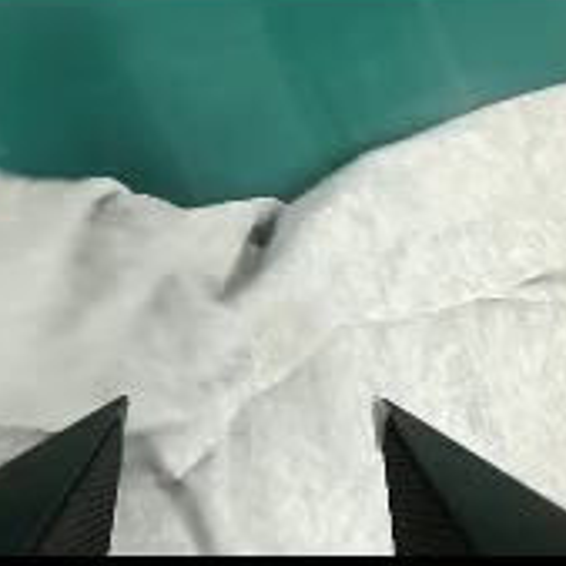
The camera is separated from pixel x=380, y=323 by 13 in.
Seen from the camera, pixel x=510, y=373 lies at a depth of 14 in.
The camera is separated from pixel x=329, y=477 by 12 in.
